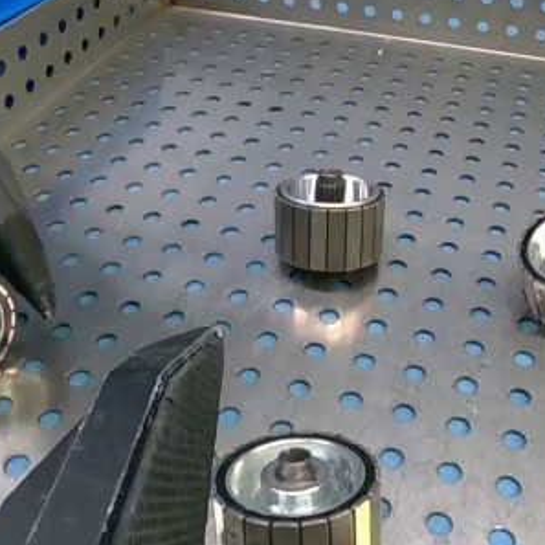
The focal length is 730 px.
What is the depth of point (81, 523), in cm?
6.3
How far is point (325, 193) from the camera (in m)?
0.24
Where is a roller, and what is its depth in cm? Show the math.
Pixel: (294, 518)
Edge pixels: (223, 530), (378, 516)
Apparent size = √((378 − 223)² + (530 − 516)²) = 156 px
True size ≈ 3.5 cm
Depth = focal length × true size / apparent size = 730 × 3.5 / 156 = 16.4 cm
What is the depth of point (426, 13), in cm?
39.8
